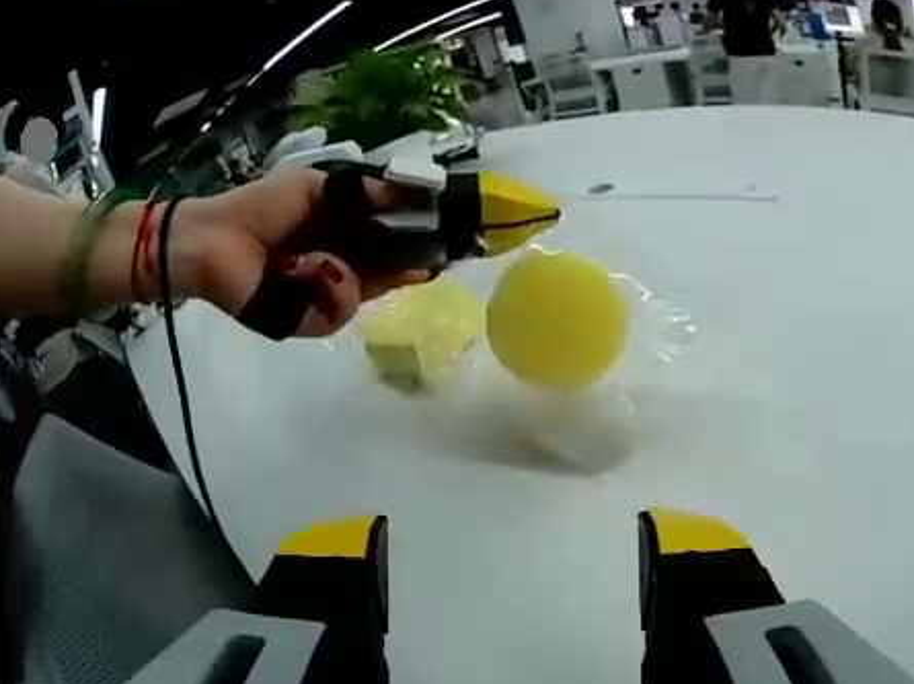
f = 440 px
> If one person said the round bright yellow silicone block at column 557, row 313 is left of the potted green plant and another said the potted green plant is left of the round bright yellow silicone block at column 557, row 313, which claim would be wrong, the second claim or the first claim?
the first claim
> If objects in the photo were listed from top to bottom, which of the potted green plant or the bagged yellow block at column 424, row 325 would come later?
the bagged yellow block
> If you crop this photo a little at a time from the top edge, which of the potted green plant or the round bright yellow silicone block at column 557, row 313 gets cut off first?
the potted green plant
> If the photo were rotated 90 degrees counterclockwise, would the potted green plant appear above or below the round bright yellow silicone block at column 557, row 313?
below
